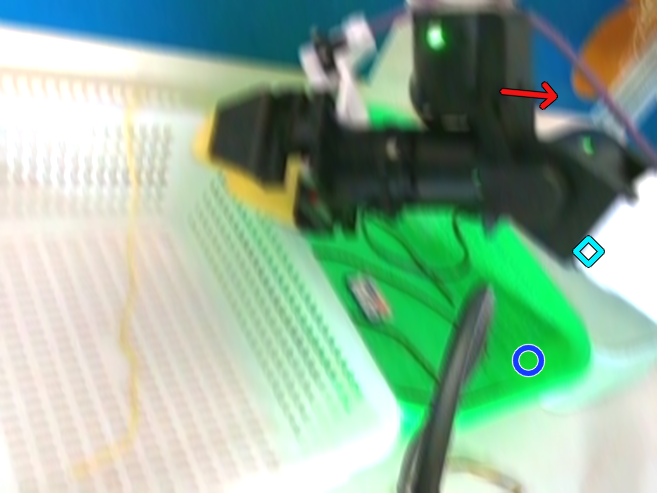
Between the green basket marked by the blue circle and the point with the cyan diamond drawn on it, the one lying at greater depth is the green basket marked by the blue circle.
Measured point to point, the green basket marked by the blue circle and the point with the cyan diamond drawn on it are 12 in apart.
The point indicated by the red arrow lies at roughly 34 in from the camera.
